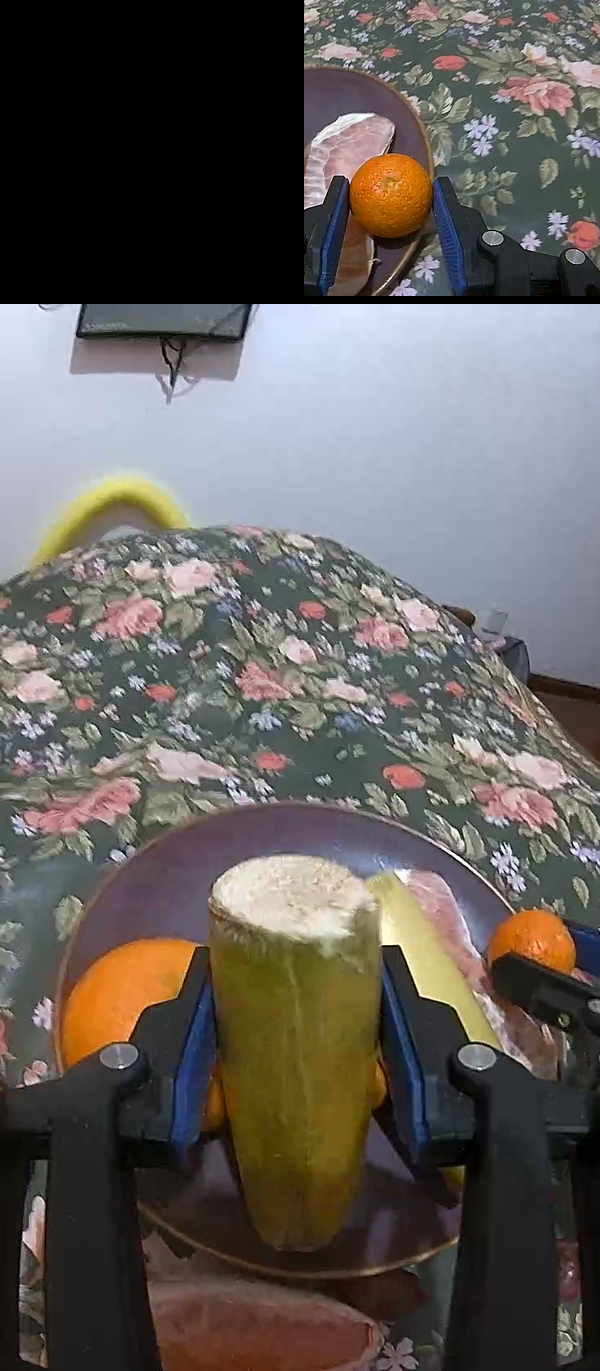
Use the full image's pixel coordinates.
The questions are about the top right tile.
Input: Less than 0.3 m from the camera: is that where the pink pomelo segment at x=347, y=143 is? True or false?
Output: True.
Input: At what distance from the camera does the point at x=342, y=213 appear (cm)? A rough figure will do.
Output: 9 cm.
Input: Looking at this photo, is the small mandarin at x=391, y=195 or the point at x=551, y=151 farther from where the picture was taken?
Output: Farther: the point at x=551, y=151
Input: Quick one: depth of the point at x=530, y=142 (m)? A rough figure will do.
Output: It's about 0.17 m away.
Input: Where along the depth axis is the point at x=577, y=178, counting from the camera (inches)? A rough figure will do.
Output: Depth: 6 in.
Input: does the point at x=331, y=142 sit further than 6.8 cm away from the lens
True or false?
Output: True.
